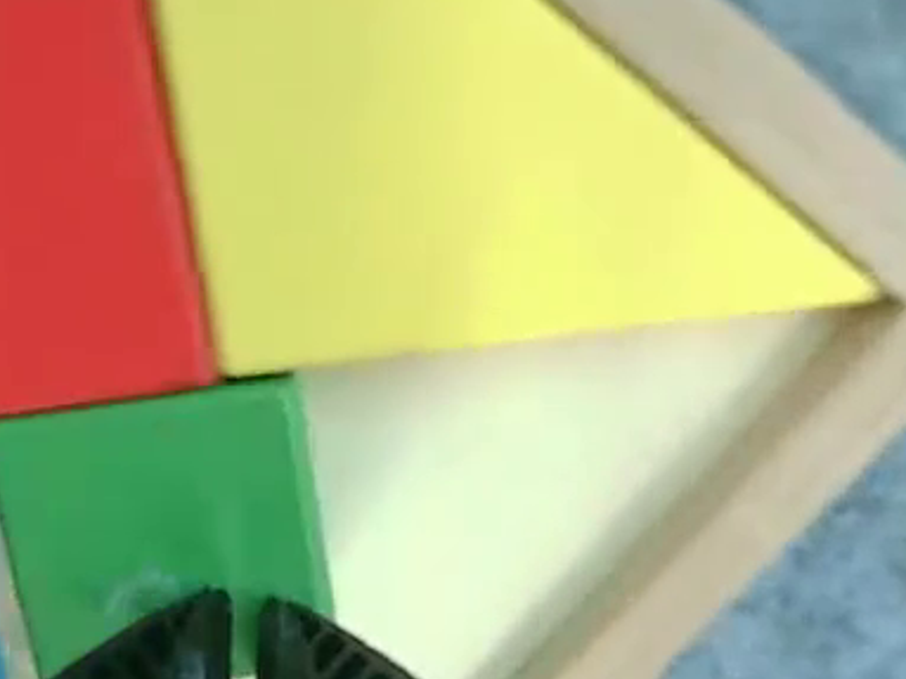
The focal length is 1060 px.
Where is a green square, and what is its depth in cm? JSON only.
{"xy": [136, 505], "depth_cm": 11.5}
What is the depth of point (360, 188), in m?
0.106
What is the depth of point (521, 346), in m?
0.119
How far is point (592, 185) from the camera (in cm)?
10.6
